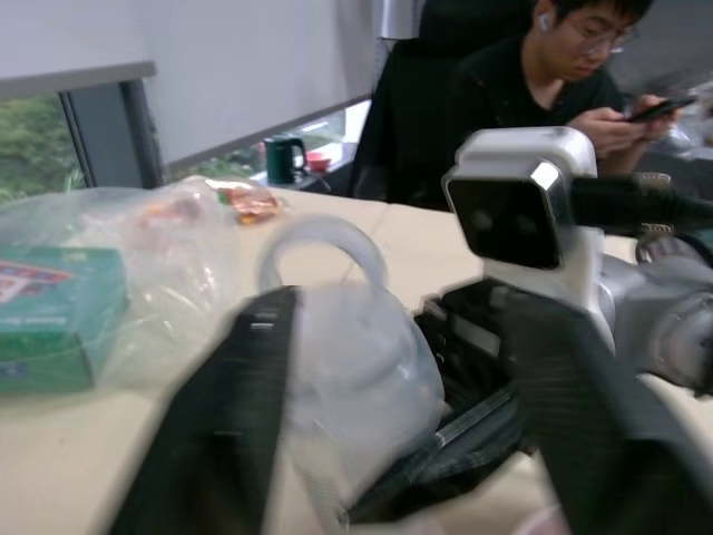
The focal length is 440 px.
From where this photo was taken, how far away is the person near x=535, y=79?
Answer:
91.8 cm
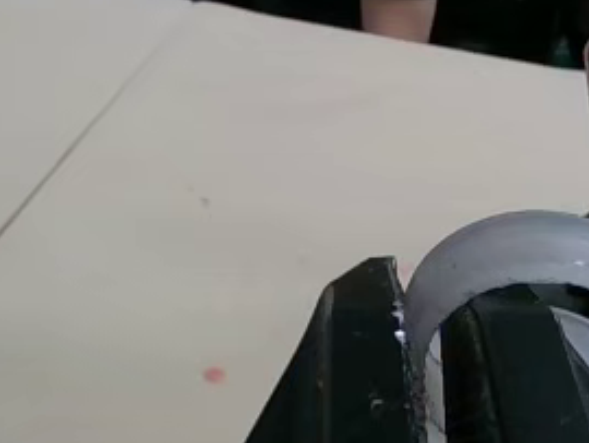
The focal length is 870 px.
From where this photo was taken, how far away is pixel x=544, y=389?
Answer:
7.0 cm
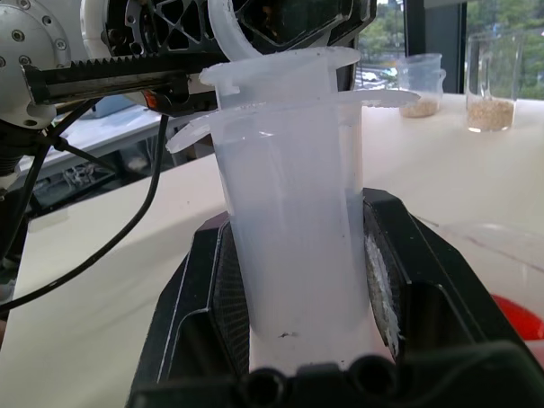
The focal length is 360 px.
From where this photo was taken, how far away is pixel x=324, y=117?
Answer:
7.3 cm
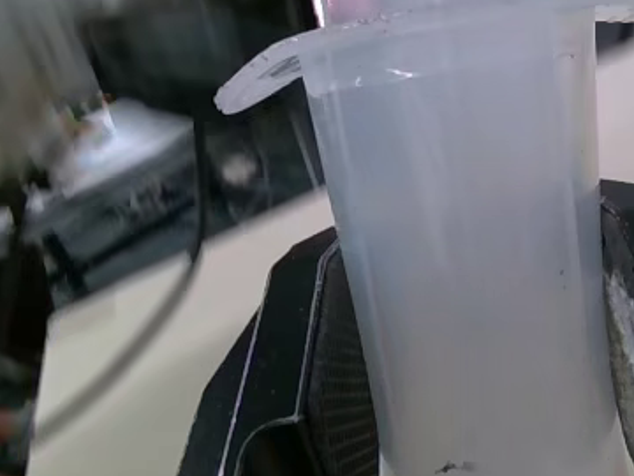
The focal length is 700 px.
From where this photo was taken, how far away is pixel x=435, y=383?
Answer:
8.2 cm
